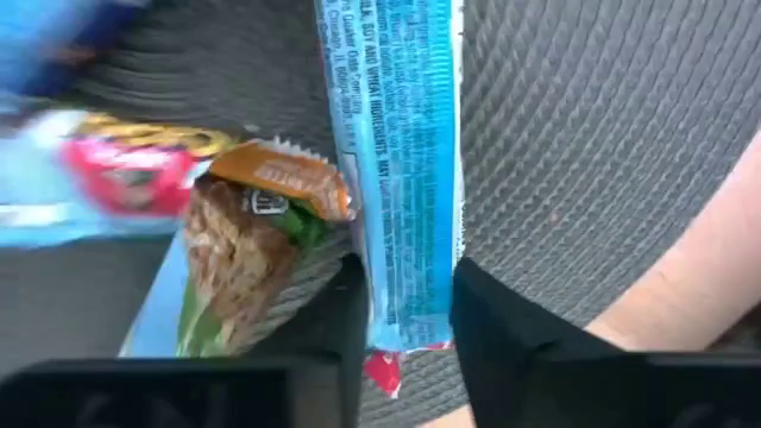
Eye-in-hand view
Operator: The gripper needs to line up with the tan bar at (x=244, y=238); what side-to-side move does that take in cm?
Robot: Left by 4.4cm
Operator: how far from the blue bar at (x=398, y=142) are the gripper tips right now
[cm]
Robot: Approx. 4.2cm
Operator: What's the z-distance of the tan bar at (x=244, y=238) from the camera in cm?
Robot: Approx. 9.5cm
